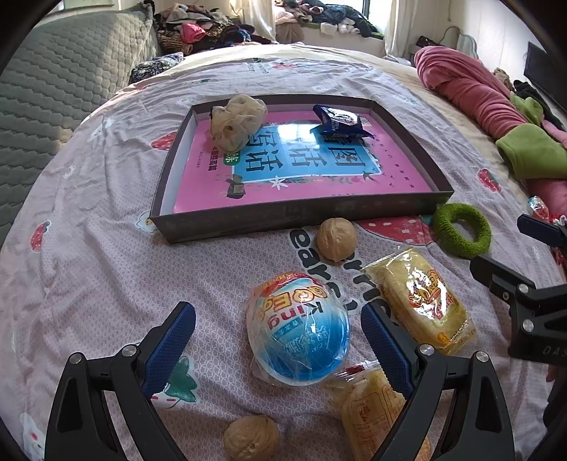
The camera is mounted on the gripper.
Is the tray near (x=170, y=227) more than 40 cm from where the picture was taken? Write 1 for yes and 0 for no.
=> 0
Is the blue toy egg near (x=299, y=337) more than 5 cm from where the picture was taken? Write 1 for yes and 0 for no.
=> 1
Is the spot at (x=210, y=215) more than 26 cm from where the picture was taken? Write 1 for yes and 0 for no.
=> 0
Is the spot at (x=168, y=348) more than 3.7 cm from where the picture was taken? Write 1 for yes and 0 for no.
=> 1
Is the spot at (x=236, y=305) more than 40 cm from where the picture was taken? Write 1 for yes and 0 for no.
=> 0
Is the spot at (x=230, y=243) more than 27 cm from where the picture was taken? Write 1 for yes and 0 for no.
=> 0
